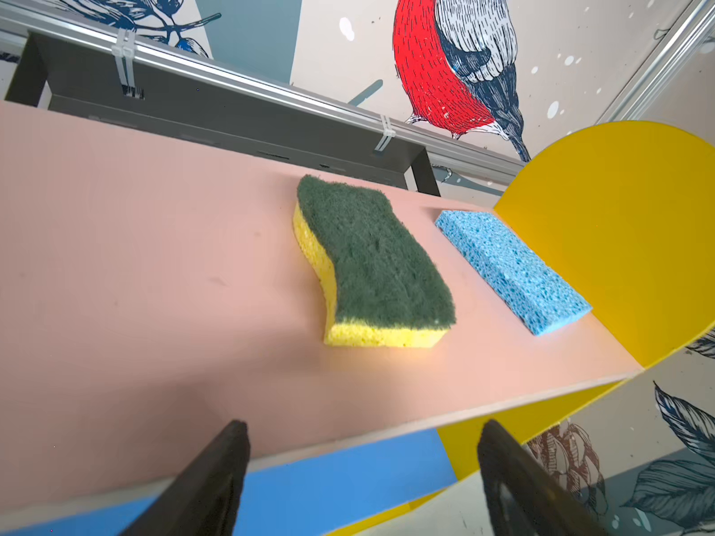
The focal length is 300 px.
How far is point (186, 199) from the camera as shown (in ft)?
0.56

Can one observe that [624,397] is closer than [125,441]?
No

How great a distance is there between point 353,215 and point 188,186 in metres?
0.10

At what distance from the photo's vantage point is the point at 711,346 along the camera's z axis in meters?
0.44

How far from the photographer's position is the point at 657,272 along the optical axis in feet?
0.76

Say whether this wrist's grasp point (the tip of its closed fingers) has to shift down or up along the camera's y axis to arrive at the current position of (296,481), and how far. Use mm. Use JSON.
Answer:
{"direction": "down", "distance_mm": 166}

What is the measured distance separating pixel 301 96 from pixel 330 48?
3.11 inches

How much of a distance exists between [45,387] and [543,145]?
2.292 feet

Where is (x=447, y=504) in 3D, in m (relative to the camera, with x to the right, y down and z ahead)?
(0.151, 0.370, 0.512)

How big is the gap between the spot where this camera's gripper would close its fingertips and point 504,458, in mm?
41

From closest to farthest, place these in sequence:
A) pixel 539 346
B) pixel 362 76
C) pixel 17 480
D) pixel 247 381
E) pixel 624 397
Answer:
pixel 17 480
pixel 247 381
pixel 539 346
pixel 362 76
pixel 624 397

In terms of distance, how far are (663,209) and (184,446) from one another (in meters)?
0.33

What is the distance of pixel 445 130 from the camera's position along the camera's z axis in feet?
1.60

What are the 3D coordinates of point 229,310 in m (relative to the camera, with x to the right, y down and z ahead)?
(-0.056, 0.017, 0.133)

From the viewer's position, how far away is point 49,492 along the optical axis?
0.257 ft

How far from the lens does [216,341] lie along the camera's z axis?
0.12 meters

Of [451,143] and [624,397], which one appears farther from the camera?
[624,397]

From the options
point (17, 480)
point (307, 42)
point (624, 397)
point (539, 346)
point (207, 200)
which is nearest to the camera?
point (17, 480)

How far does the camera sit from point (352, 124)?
0.37 m

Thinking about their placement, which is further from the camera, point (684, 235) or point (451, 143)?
point (451, 143)

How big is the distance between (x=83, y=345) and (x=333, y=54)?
387mm

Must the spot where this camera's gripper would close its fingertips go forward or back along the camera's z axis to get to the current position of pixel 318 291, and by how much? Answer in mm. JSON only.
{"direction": "forward", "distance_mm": 66}

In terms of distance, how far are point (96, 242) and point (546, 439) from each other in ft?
2.72

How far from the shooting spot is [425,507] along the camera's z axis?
49.6 centimetres

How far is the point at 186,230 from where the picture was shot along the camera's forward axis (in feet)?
0.51

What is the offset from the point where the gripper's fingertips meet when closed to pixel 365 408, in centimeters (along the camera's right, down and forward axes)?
(0.3, 0.5, 3.0)

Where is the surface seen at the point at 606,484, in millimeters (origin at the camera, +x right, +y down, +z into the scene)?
(462, 377, 564)
